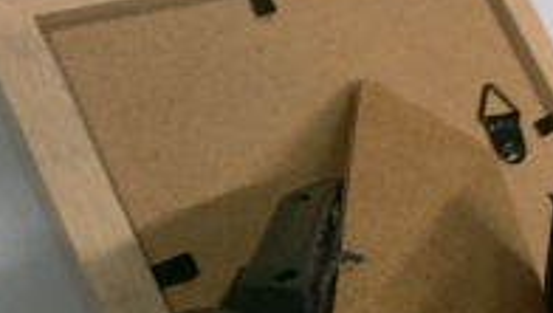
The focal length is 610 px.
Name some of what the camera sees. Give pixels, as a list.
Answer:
- metal hanger hook (506, 119)

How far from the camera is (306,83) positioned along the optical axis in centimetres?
12.7

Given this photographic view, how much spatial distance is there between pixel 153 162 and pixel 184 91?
0.050 ft

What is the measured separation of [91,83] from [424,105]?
6.6 centimetres

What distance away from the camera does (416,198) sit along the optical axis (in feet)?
0.313

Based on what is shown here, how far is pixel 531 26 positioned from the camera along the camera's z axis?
14.7 cm

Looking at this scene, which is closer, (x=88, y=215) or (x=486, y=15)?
(x=88, y=215)

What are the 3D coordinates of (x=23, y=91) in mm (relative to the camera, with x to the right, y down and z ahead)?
(-39, -10, 108)

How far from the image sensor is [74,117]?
0.109 m

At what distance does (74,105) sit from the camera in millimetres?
110

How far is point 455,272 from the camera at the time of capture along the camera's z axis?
0.087 meters

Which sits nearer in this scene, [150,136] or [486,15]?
[150,136]

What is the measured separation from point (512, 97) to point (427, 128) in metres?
0.041

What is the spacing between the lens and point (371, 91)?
12.2cm

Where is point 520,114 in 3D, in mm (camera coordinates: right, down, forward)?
(58, -10, 139)

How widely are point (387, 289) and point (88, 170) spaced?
53mm

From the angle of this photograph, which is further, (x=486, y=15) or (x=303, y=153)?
(x=486, y=15)

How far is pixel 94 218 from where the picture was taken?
0.103 m
